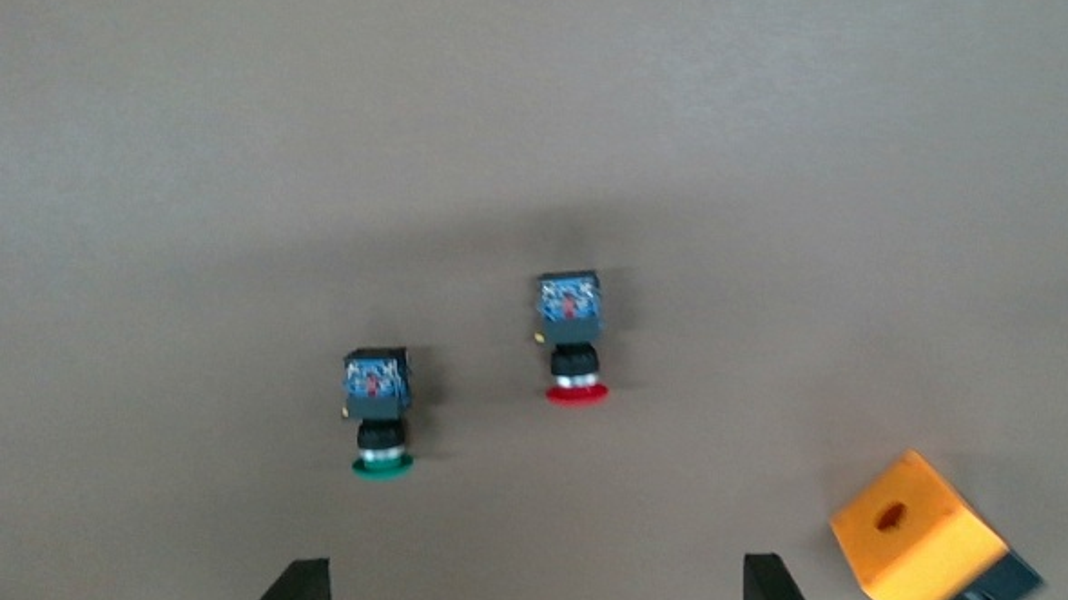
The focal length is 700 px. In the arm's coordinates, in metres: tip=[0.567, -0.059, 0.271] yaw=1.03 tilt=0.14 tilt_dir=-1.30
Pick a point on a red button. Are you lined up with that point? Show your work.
Red button: at (570, 339)
Where the gripper would land: (606, 312)
Error right in the picture ≈ -0.019 m
Error up in the picture ≈ -0.010 m
Picture right, in the arm's axes = (cos(yaw), sin(yaw)) = (cos(1.03), sin(1.03)) = (0.515, 0.857)
Picture up, in the arm's axes = (-sin(yaw), cos(yaw)) = (-0.857, 0.515)
Move = error right × picture right + error up × picture up = -0.019 × (0.515, 0.857) + (-0.010) × (-0.857, 0.515) = (-0.001, -0.021) m
Goal = tip + move = (0.567, -0.059) + (-0.001, -0.021) = (0.566, -0.080) m
Distance to move = √((-0.001)² + (-0.021)²) = 0.021 m
Lined up (within 0.02 m)? 0.021 ≥ 0.02, so no
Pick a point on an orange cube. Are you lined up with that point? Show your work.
Orange cube: at (916, 535)
Where the gripper would land: (606, 312)
Error right in the picture ≈ 0.172 m
Error up in the picture ≈ -0.110 m
Picture right, in the arm's axes = (cos(yaw), sin(yaw)) = (cos(1.03), sin(1.03)) = (0.515, 0.857)
Picture up, in the arm's axes = (-sin(yaw), cos(yaw)) = (-0.857, 0.515)
Move = error right × picture right + error up × picture up = 0.172 × (0.515, 0.857) + (-0.110) × (-0.857, 0.515) = (0.183, 0.091) m
Goal = tip + move = (0.567, -0.059) + (0.183, 0.091) = (0.750, 0.032) m
Distance to move = √(0.183² + 0.091²) = 0.204 m
Lined up (within 0.02 m)? 0.204 ≥ 0.02, so no
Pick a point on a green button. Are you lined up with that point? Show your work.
Green button: at (374, 412)
Where the gripper would land: (606, 312)
Error right in the picture ≈ -0.140 m
Error up in the picture ≈ -0.058 m
Picture right, in the arm's axes = (cos(yaw), sin(yaw)) = (cos(1.03), sin(1.03)) = (0.515, 0.857)
Picture up, in the arm's axes = (-sin(yaw), cos(yaw)) = (-0.857, 0.515)
Move = error right × picture right + error up × picture up = -0.140 × (0.515, 0.857) + (-0.058) × (-0.857, 0.515) = (-0.022, -0.150) m
Goal = tip + move = (0.567, -0.059) + (-0.022, -0.150) = (0.545, -0.209) m
Distance to move = √((-0.022)² + (-0.150)²) = 0.152 m
Lined up (within 0.02 m)? 0.152 ≥ 0.02, so no
